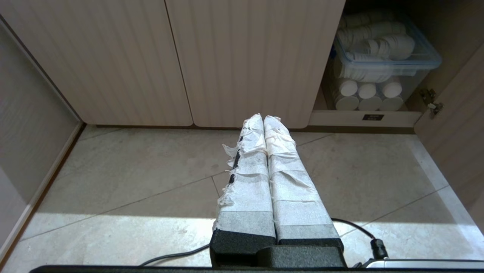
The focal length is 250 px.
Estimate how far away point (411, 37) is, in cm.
85.3
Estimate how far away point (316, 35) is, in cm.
62.0
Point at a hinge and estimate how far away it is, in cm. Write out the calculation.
Location: (427, 94)
Edges: (427, 89), (437, 113)
Span in the image = sqrt((437 - 427)^2 + (113 - 89)^2) = 26 px
True span ≈ 8.9 cm
Distance = focal length * true span / span in the image = 250 * 8.9 / 26 = 85.6 cm
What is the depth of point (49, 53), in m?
0.68
